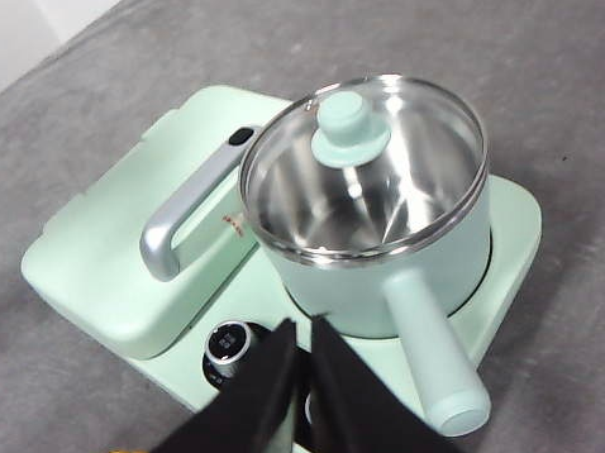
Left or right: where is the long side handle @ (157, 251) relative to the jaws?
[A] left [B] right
A
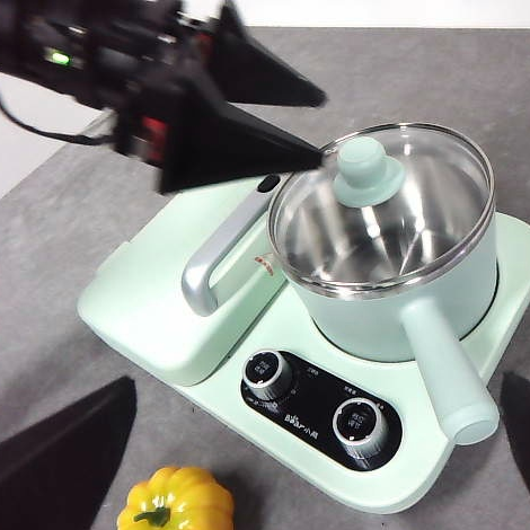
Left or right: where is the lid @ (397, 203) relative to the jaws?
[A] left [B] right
B
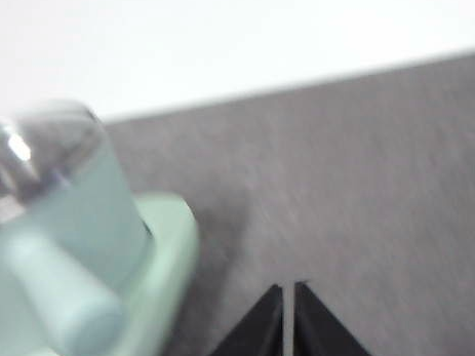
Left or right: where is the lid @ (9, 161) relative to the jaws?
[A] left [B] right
A
